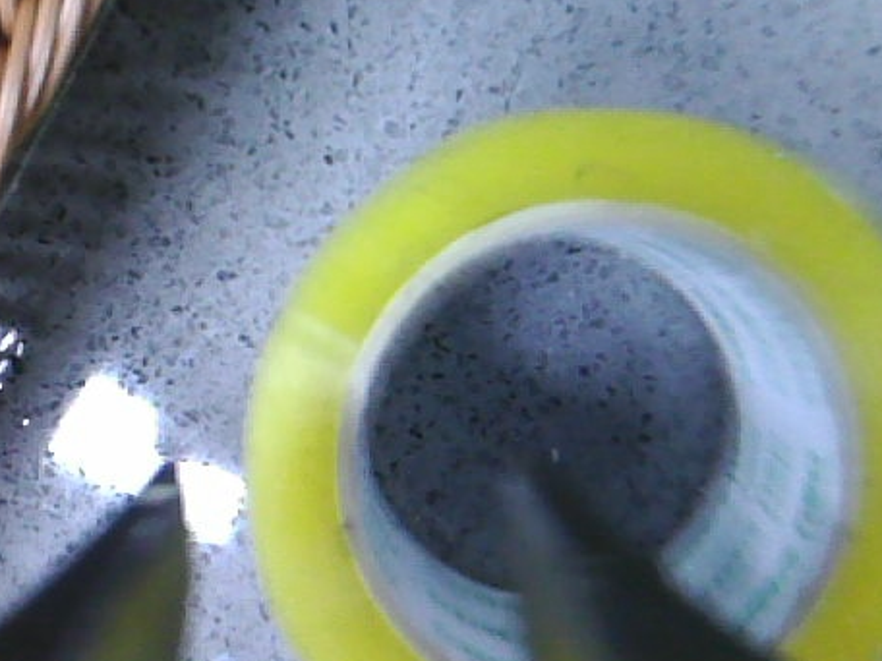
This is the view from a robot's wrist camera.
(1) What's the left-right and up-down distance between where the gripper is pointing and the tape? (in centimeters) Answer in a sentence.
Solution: The offset is 5 centimeters to the right and 3 centimeters up.
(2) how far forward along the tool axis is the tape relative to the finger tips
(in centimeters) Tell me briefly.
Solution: Estimated 4 centimeters.
